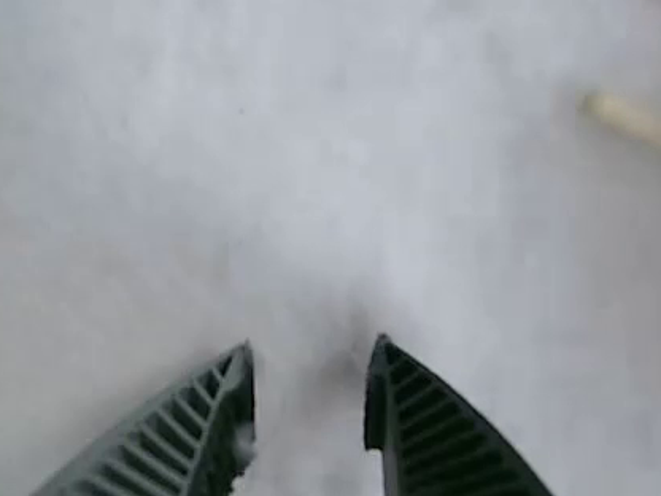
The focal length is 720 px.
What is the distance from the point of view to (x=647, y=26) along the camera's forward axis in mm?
119

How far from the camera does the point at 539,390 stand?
127 millimetres

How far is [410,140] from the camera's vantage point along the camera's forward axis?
0.126 metres

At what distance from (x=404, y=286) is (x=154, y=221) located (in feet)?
0.155

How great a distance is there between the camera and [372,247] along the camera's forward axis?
128mm

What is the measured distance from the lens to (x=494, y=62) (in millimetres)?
123

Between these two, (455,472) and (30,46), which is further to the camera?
(30,46)

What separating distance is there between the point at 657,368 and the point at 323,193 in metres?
0.064

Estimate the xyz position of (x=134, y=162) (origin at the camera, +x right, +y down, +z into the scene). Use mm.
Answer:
(-36, -16, 131)

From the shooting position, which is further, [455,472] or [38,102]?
[38,102]

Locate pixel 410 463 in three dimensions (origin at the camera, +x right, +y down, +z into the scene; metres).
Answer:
(0.011, 0.029, 0.097)

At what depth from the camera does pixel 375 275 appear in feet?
0.421

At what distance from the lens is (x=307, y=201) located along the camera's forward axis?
0.129 m

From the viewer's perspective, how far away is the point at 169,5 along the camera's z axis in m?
0.128

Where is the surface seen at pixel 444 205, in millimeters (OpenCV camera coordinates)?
(20, -7, 126)

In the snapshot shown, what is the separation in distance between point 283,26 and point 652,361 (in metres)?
0.086

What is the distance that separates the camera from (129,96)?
0.426 ft

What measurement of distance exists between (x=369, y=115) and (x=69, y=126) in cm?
5.6

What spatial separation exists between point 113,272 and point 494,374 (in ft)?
0.236
